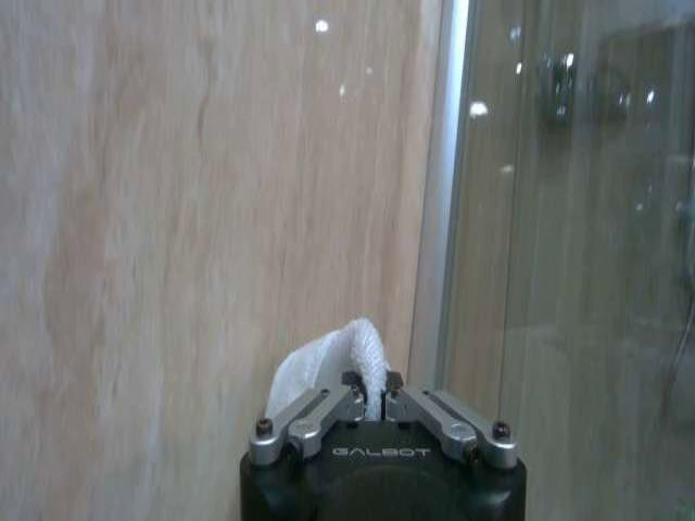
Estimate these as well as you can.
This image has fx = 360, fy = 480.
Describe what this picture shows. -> A black and silver robot gripper holds a white cloth in front of a light wood-grain surface, with a reflective glass panel on the right.
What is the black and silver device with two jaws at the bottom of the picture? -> A robot gripper
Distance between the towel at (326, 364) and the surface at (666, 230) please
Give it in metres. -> 0.381
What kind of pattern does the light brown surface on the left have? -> Wood grain
